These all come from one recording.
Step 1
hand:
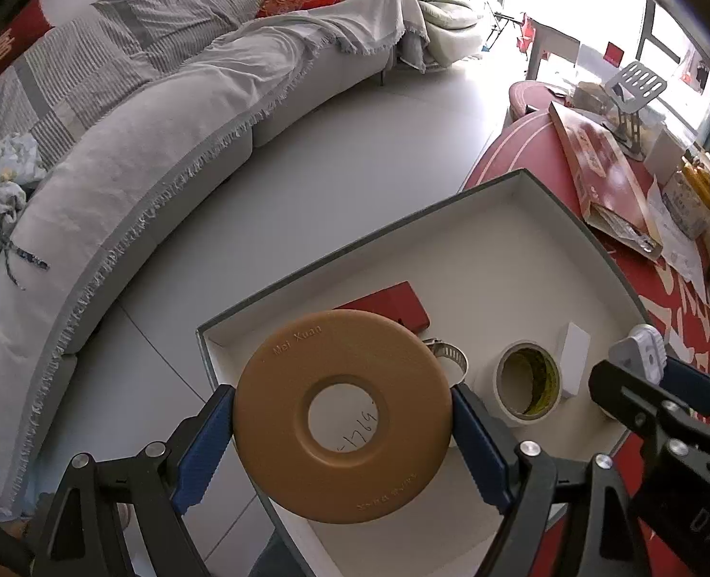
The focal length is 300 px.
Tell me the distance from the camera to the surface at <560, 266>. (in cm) 19.9 cm
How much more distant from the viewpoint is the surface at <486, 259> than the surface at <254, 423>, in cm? 11.4 cm
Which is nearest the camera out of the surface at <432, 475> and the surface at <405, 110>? The surface at <432, 475>
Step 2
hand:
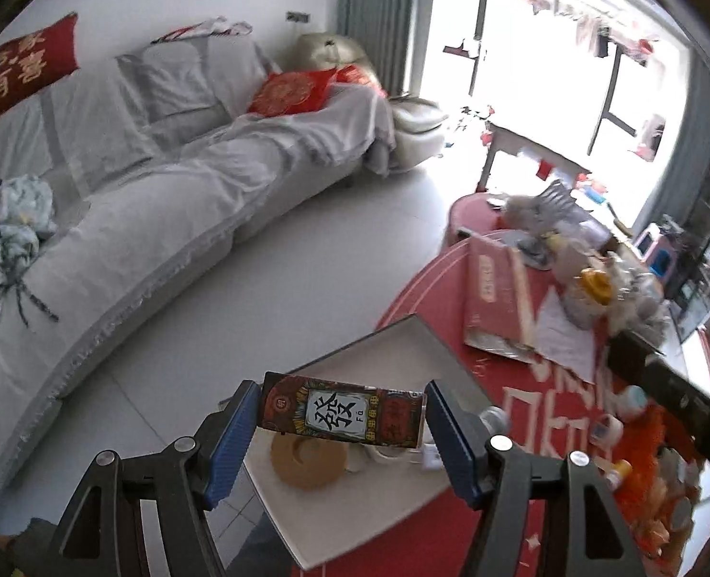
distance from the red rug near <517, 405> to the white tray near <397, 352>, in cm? 19.3 cm
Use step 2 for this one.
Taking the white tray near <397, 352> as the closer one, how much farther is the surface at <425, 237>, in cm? 102.7 cm
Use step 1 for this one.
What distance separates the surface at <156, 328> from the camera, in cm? 67.0 cm
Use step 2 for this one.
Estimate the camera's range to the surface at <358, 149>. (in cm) 126.1 cm
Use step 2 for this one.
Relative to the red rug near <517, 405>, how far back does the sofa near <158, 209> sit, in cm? 27.1 cm
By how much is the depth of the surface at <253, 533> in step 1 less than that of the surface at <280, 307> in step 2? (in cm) 54.7 cm
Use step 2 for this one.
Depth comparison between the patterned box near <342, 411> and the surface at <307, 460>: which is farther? The surface at <307, 460>
